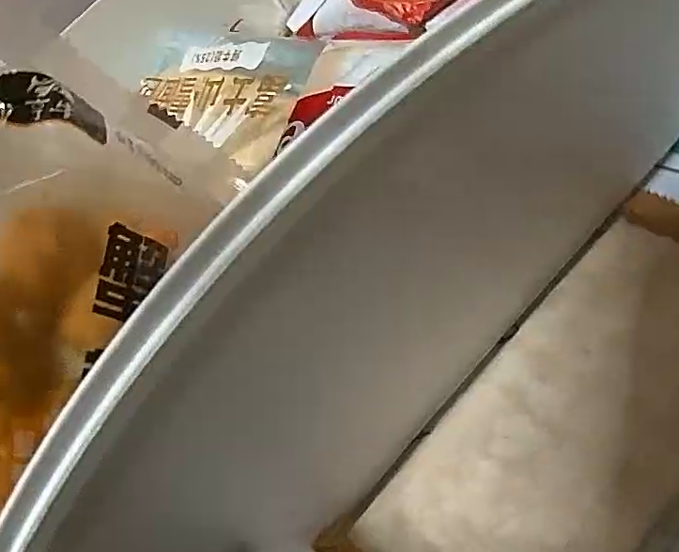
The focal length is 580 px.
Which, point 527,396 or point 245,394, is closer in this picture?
point 245,394

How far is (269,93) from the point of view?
187 millimetres

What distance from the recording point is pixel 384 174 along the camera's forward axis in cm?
7.9

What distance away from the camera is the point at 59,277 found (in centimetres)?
9.4

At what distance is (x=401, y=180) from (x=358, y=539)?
84 millimetres

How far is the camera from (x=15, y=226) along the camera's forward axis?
0.091 metres

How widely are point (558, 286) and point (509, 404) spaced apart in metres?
0.033

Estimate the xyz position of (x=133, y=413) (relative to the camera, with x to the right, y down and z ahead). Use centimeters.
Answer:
(-2.6, 1.6, 6.9)

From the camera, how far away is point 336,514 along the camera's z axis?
12.6cm

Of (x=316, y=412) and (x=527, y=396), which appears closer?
(x=316, y=412)

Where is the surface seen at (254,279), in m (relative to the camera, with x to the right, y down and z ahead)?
(-0.011, 0.000, 0.073)

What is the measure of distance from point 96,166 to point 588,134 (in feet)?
0.318

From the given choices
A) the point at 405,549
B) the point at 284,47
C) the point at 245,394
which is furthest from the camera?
the point at 284,47

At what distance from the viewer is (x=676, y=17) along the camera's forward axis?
0.349 feet

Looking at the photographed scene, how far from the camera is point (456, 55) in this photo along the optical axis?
74 millimetres

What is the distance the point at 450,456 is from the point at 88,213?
0.092m

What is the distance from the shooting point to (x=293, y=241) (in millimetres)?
74

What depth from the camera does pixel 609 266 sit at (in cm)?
13.2

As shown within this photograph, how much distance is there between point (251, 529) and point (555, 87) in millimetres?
98

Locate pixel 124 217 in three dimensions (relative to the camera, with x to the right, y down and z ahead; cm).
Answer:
(-4.1, -1.2, 10.4)

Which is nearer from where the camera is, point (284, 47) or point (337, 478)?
point (337, 478)

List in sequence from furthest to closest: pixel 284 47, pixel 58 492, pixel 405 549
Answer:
pixel 284 47 → pixel 405 549 → pixel 58 492

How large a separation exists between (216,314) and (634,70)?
0.098 metres
